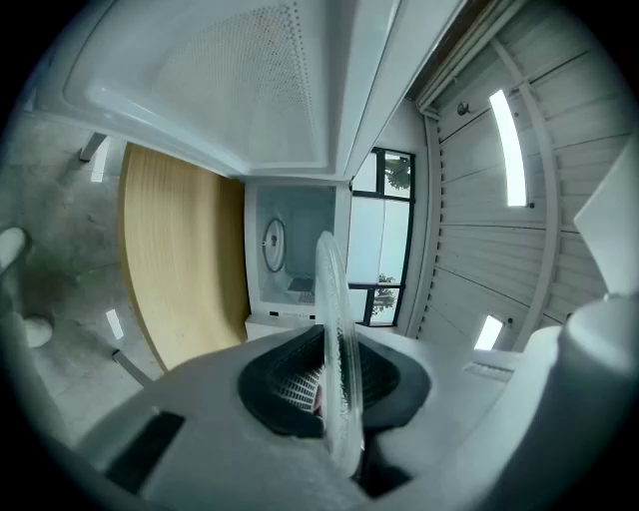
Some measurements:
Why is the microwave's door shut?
It isn't shut; the door is open.
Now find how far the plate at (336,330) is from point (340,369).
2.6cm
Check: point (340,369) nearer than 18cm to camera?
yes
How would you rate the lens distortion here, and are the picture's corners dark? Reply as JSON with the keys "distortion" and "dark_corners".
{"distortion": "strong", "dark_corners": true}
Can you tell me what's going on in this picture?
A gripper holds a clear, round, plate-like disc in front of an open white microwave on a wooden table, seen sideways through a fisheye lens.
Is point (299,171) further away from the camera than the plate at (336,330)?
yes
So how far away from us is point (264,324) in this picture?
32.8cm
